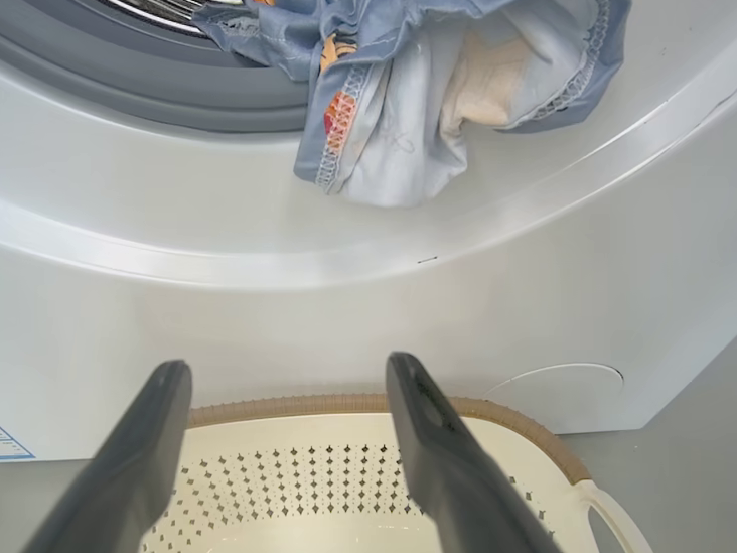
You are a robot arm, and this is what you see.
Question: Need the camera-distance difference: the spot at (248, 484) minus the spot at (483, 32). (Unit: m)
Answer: 0.165

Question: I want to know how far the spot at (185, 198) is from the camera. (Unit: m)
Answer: 0.231

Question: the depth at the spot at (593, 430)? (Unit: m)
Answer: 0.450

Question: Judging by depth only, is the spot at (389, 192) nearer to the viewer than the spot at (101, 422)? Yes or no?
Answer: yes

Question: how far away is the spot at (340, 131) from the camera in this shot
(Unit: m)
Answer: 0.183

